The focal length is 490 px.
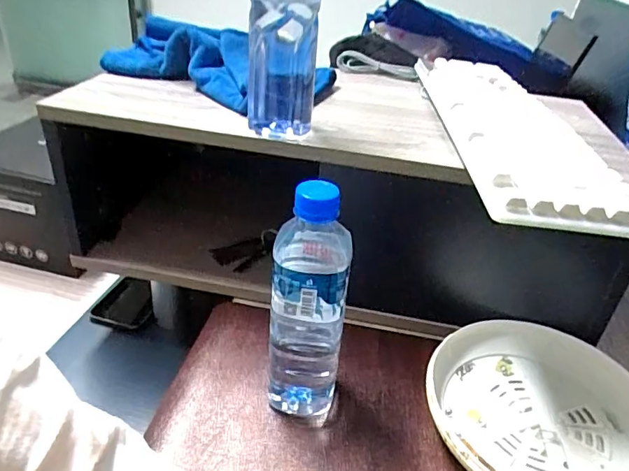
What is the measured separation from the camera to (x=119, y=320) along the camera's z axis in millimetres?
671

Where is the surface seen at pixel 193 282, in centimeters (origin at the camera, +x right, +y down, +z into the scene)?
(-14.1, 5.5, 57.5)

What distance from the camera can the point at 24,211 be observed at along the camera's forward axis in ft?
2.375

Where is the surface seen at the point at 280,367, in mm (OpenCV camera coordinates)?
(-29, 114, 424)

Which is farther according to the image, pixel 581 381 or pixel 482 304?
pixel 482 304

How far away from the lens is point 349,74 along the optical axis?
2.324 feet

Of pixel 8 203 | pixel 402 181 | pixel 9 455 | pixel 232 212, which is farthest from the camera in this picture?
pixel 8 203

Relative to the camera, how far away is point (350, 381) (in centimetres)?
47.9

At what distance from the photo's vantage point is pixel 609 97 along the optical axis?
1.130m

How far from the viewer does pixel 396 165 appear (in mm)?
460

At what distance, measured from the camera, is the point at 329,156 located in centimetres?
46.2

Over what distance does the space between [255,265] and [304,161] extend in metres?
0.182

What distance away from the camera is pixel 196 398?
0.454 metres

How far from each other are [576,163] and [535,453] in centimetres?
24.9

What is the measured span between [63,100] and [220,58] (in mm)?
187

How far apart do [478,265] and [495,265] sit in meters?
0.017

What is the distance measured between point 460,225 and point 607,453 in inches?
9.40

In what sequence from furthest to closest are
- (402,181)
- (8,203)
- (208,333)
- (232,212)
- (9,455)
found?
1. (8,203)
2. (232,212)
3. (208,333)
4. (402,181)
5. (9,455)

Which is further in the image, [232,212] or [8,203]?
[8,203]

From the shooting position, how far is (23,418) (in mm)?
215

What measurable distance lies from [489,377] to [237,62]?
0.446 metres

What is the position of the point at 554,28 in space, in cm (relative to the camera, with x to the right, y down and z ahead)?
(68.8, -59.4, 140.7)

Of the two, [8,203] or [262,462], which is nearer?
[262,462]
